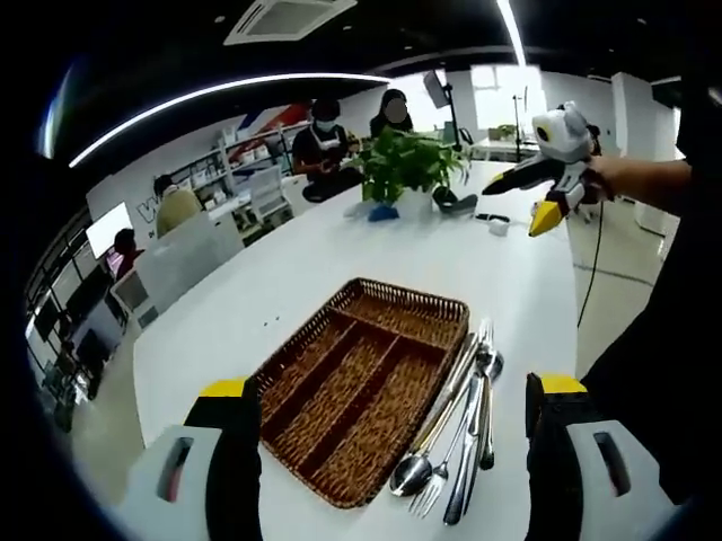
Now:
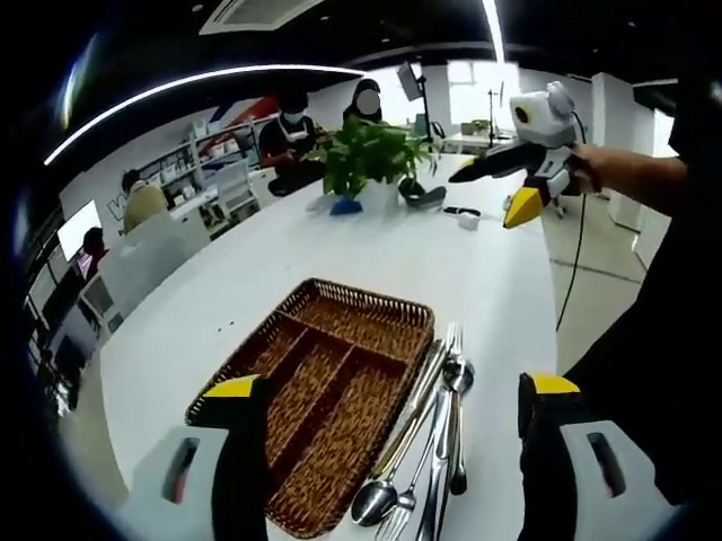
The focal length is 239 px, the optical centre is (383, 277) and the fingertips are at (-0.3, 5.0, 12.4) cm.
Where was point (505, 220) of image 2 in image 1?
[531, 229]
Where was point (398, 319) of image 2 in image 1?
[437, 315]
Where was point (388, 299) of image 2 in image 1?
[428, 296]
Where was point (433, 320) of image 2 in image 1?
[468, 315]
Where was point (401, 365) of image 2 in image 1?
[440, 353]
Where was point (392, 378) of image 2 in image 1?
[431, 365]
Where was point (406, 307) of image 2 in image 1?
[444, 303]
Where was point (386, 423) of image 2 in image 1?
[427, 401]
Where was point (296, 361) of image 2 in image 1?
[343, 350]
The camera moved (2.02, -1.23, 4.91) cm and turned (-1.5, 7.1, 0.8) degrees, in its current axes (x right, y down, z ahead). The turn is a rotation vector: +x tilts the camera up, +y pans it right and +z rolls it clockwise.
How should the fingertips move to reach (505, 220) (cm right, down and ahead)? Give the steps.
In image 1: (531, 229)
Lens distortion: too large to triangulate
Estimated depth ≈ 19.3 cm
Right of the camera ≈ 11.2 cm
Down from the camera ≈ -5.3 cm
Offset = (right, down, depth) - fingertips = (11.2, -5.3, 19.3) - (-0.3, 5.0, 12.4) = (11.5, -10.3, 6.9) cm
Is that point where the fingertips would close? no
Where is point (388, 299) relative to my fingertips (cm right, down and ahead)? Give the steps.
In image 1: (428, 296)
Lens distortion: too large to triangulate
Estimated depth ≈ 37.5 cm
Right of the camera = (x - centre x) × depth / focal length = (388 - 383) × 37.5 / 239 = 0.8 cm
Down from the camera = (y - centre y) × depth / focal length = (299 - 277) × 37.5 / 239 = 3.5 cm
Offset = (right, down, depth) - fingertips = (0.8, 3.5, 37.5) - (-0.3, 5.0, 12.4) = (1.1, -1.5, 25.1) cm
Is that point where the fingertips would close? no
